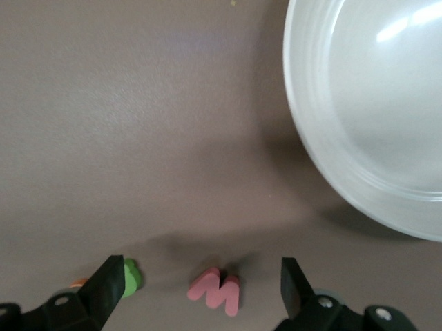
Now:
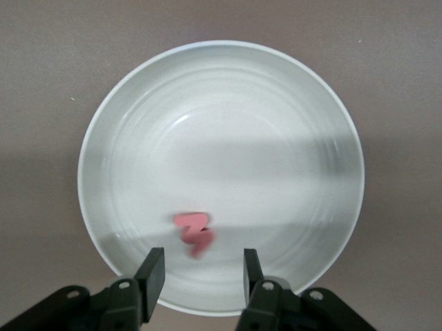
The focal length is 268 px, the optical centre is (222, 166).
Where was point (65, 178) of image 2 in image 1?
[240, 111]
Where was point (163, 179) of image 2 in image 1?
[372, 73]
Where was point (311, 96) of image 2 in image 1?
out of view
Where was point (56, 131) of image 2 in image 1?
[221, 52]
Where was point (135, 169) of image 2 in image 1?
[334, 67]
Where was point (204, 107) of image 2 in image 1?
out of view
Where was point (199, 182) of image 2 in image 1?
[423, 62]
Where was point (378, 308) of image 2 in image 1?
out of view
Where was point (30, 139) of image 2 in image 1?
[192, 72]
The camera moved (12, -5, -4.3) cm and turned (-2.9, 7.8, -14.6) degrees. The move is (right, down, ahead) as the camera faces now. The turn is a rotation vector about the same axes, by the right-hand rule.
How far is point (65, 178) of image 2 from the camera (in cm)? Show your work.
In image 1: (240, 111)
Lens distortion: small
With the camera's turn undone = (240, 111) rotated by (2.9, -7.8, 14.6) degrees = (219, 99)
Disparity in x = 219 - 65 = 154 px
Pixels from centre = 219 - 222 = -3 px
Depth = (focal length × move right - pixels from centre × move ahead) / disparity = (268 × 12 - (-3) × (-4.3)) / 154 = (3216 - 12.9) / 154 = 3203.1 / 154 = 20.8 cm
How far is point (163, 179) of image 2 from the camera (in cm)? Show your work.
In image 1: (372, 73)
Lens distortion: small
With the camera's turn undone = (372, 73) rotated by (2.9, -7.8, 14.6) degrees = (348, 99)
Disparity in x = 348 - 163 = 185 px
Pixels from centre = 348 - 222 = 126 px
Depth = (focal length × move right - pixels from centre × move ahead) / disparity = (268 × 12 - 126 × (-4.3)) / 185 = (3216 - (-541.8)) / 185 = 3757.8 / 185 = 20.3 cm
